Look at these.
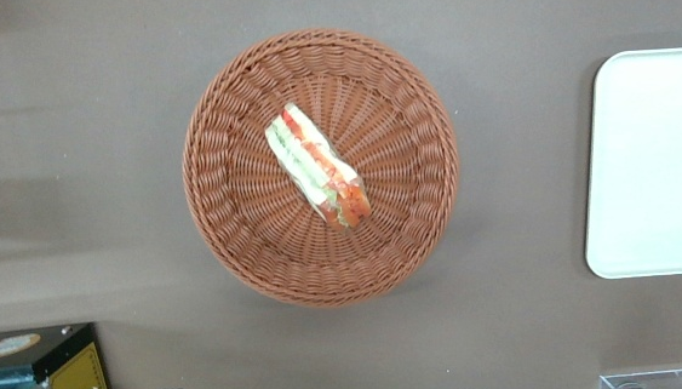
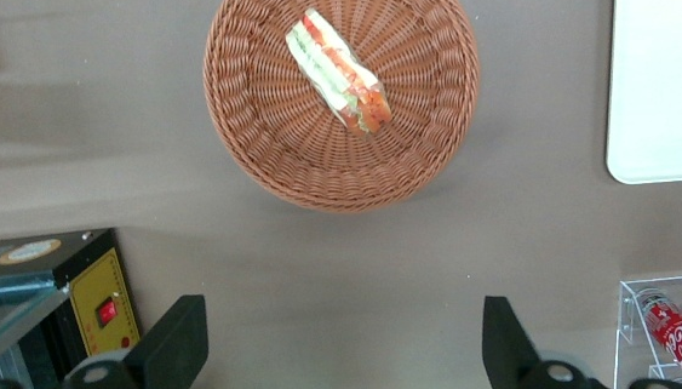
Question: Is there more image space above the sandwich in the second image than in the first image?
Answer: no

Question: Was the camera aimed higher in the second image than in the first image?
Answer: no

